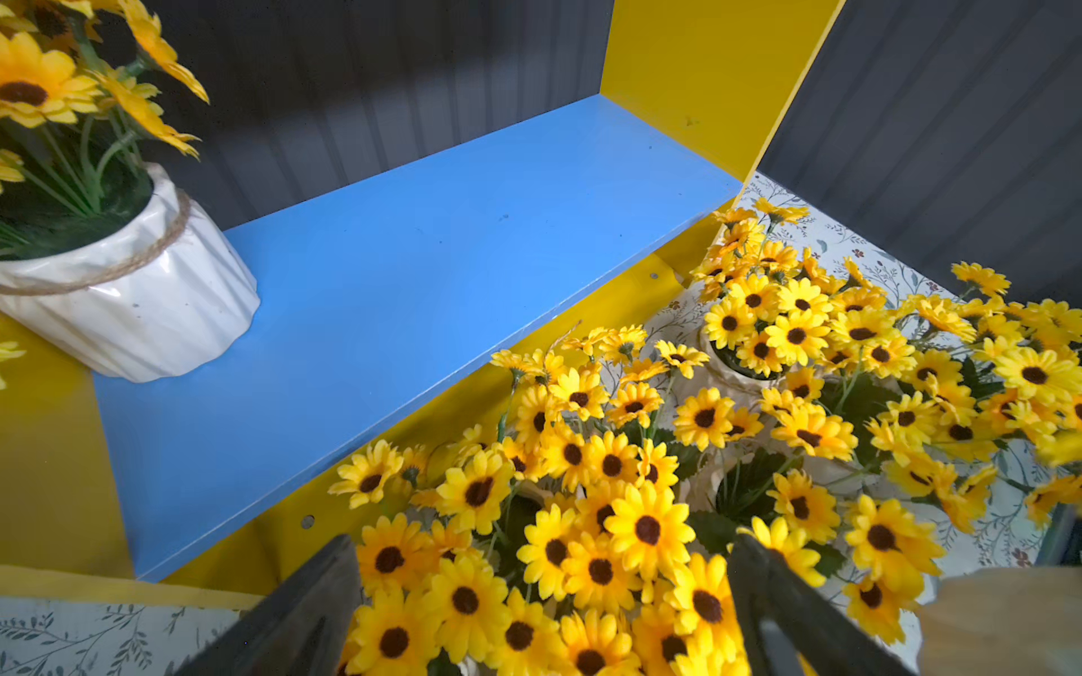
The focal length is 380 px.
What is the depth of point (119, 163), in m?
0.176
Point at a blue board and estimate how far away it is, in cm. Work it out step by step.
Pixel: (415, 268)
Endpoints: (111, 461), (630, 115)
Size in the image = √((630 − 111)² + (461 − 115)²) = 624 px
Physical size ≈ 49.0 cm
Depth = focal length × physical size ÷ size in the image = 380 × 49.0 ÷ 624 = 29.8 cm
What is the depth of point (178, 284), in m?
0.191
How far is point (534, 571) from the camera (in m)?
0.187
